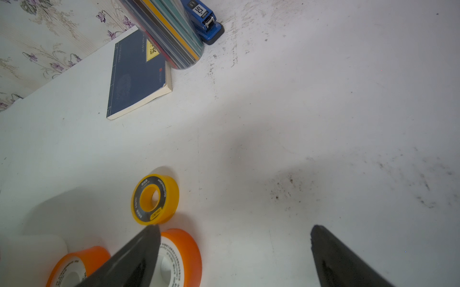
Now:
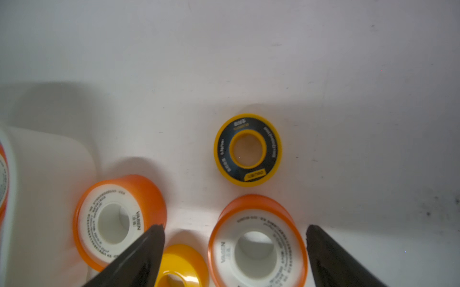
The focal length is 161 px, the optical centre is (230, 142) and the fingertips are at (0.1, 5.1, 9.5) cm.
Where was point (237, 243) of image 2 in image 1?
[157, 273]
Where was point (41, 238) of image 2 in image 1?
out of view
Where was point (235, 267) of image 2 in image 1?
out of view
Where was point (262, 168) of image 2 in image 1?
[159, 207]
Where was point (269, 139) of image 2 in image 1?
[161, 185]
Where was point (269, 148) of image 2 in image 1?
[162, 191]
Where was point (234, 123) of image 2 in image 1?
[141, 184]
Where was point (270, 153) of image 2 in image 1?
[162, 194]
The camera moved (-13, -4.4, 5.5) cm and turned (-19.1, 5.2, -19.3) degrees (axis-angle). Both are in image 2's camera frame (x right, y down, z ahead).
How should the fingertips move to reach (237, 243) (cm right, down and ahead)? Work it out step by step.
Same point in image 1: (157, 273)
Lens distortion: small
Corrected for the turn = (157, 273) rotated by (19.1, -5.2, 19.3) degrees = (125, 178)
Disparity in x = 125 - 237 = -112 px
Pixels from centre = 125 - 230 = -105 px
Depth = (focal length * move right - pixels from centre * move ahead) / disparity = (161 * (-13) - (-105) * 5.5) / (-112) = (-2093 - (-577.5)) / (-112) = -1515.5 / (-112) = 13.5 cm
Right of the camera ~ 0.5 cm
Down from the camera ~ 7.9 cm
From the fingertips = (right, down, depth) - fingertips = (0.5, 7.9, 13.5) - (0.1, 5.1, 9.5) = (0.4, 2.8, 4.0) cm
Would closing now pinch that exact spot? no
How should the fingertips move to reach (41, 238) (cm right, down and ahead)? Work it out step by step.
Same point in image 1: out of view, so can't triangulate
Depth by eye ~ 12.0 cm
Right of the camera ~ -14.1 cm
Down from the camera ~ 6.7 cm
From the fingertips = (right, down, depth) - fingertips = (-14.1, 6.7, 12.0) - (0.1, 5.1, 9.5) = (-14.2, 1.6, 2.5) cm
Would closing now pinch that exact spot? no
